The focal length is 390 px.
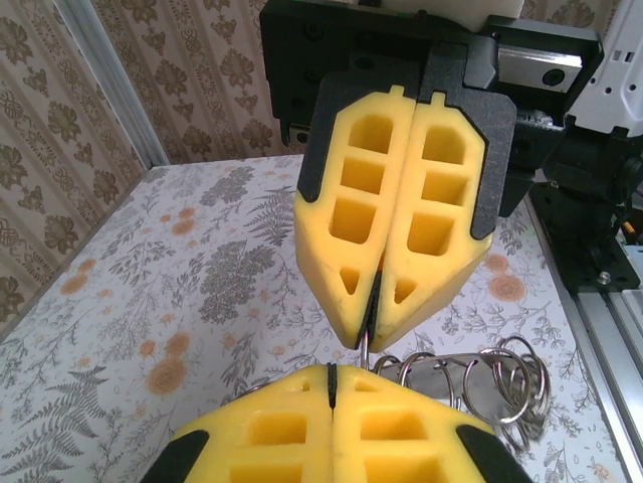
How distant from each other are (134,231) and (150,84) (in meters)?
0.32

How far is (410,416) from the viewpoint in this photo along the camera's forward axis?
0.07m

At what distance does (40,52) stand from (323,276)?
78.6cm

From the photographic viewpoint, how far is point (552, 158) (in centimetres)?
41.9

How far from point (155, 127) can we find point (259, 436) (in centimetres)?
90.1

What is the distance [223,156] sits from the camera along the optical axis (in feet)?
2.87

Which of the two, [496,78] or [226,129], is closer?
[496,78]

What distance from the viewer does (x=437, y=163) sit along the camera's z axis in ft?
0.33

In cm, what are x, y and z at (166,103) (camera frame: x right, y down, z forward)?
(-32.9, -28.7, 80.6)

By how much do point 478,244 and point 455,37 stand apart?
6.4 cm

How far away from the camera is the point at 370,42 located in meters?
0.12

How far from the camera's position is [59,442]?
40.2 centimetres

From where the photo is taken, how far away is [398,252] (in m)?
0.10

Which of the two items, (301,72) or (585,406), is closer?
(301,72)

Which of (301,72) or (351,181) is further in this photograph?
(301,72)

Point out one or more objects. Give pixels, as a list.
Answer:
- keyring [502,378]

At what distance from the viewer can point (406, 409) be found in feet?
0.23

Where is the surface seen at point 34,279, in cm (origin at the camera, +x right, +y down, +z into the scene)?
(-46.3, 5.9, 61.8)
